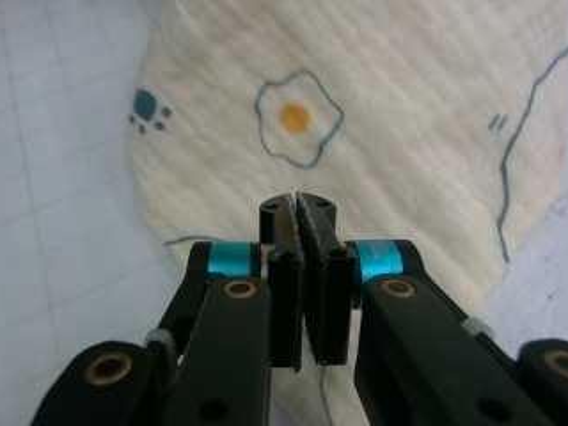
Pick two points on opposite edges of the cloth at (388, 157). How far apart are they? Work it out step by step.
Actual size ≈ 16.1 cm
Opposite edges: (132, 157), (561, 157)
Size in the image = 561 - 132 = 429 px
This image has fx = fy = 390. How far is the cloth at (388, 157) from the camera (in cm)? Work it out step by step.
Distance from the camera = focal length * actual size / size in the image = 390 * 16.1 / 429 = 14.6 cm
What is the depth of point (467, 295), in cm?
11.7
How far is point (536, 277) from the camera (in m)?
0.119
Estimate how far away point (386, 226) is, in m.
0.110
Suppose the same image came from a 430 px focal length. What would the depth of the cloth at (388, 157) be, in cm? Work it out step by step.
Distance from the camera = focal length * actual size / size in the image = 430 * 16.1 / 429 = 16.1 cm
